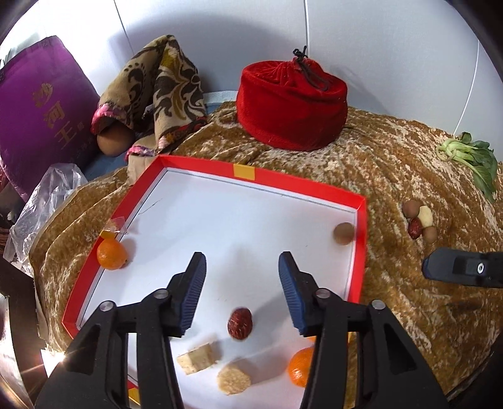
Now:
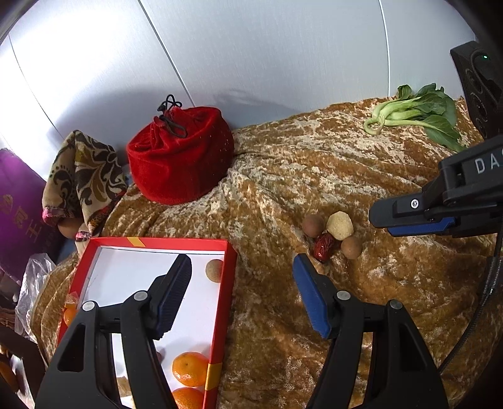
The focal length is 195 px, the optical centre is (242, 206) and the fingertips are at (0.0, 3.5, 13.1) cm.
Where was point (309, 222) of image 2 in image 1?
[412, 205]
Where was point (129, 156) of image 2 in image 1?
[244, 81]
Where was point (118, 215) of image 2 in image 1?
[204, 139]
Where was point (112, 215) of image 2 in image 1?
[195, 136]
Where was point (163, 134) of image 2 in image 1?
[299, 77]
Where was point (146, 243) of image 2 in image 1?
[258, 176]
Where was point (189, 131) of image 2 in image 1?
[328, 87]
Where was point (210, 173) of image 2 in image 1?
[332, 132]
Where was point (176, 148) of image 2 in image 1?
[318, 96]
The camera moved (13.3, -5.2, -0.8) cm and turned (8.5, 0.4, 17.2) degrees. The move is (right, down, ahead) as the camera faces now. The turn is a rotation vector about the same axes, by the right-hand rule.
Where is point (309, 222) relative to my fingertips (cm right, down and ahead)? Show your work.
In image 1: (412, 205)
Lens distortion: too large to triangulate
Depth by eye ≈ 18.2 cm
Right of the camera ≈ 6.6 cm
Down from the camera ≈ 1.5 cm
From the fingertips = (right, down, depth) - fingertips = (6.6, 1.5, 18.2) - (0.0, 3.5, 13.1) = (6.6, -2.0, 5.1) cm
Between the fingers? no
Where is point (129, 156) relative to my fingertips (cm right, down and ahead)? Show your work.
In image 1: (244, 81)
Lens distortion: too large to triangulate
Depth by eye ≈ 25.0 cm
Right of the camera ≈ -17.0 cm
Down from the camera ≈ -7.5 cm
From the fingertips = (right, down, depth) - fingertips = (-17.0, -7.5, 25.0) - (0.0, 3.5, 13.1) = (-17.0, -11.0, 11.9) cm
Between the fingers? no
